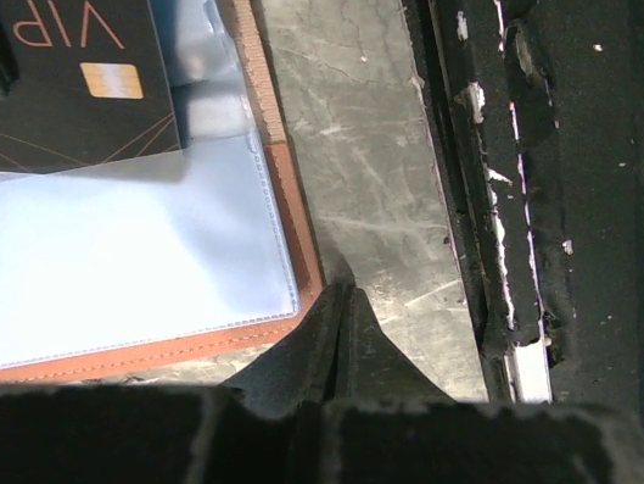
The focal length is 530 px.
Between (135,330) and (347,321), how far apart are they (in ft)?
0.25

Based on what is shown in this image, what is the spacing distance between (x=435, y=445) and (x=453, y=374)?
145mm

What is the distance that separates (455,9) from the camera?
0.12 meters

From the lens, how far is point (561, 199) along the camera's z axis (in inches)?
5.38

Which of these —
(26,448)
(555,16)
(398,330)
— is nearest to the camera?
(26,448)

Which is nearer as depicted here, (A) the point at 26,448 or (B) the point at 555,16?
(A) the point at 26,448

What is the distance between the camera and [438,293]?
0.503ft

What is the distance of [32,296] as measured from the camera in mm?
155

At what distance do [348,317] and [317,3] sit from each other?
0.07 m

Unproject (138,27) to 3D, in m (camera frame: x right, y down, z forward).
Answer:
(-0.037, -0.043, 0.109)

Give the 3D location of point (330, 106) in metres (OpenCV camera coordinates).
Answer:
(0.002, -0.033, 0.129)

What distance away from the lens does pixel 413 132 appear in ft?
0.43

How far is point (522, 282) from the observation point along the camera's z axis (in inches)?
5.88

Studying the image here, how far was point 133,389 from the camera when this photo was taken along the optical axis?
0.04 m

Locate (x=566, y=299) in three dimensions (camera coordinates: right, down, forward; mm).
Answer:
(73, 17, 151)

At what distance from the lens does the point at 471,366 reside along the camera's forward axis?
0.545 ft

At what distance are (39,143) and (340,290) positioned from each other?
79 millimetres

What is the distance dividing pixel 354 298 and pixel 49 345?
9.6 centimetres

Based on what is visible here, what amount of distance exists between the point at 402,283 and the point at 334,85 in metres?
0.06

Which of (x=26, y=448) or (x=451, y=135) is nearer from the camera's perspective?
(x=26, y=448)

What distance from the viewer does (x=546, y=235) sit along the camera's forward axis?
0.466 feet

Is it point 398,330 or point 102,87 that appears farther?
point 398,330

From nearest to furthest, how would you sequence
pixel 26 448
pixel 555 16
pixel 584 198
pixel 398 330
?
pixel 26 448 < pixel 555 16 < pixel 584 198 < pixel 398 330
